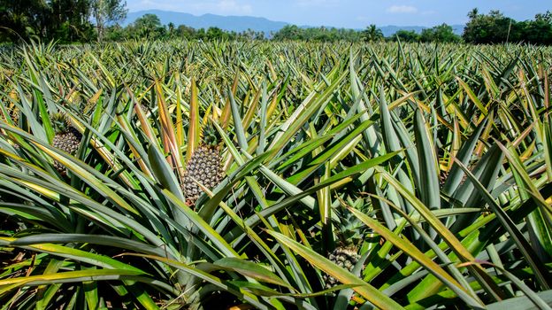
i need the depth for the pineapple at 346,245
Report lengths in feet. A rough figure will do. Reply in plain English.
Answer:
The camera is 5 feet from the pineapple at 346,245.
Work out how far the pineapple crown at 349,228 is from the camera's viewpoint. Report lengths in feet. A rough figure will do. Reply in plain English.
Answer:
Depth: 5 feet.
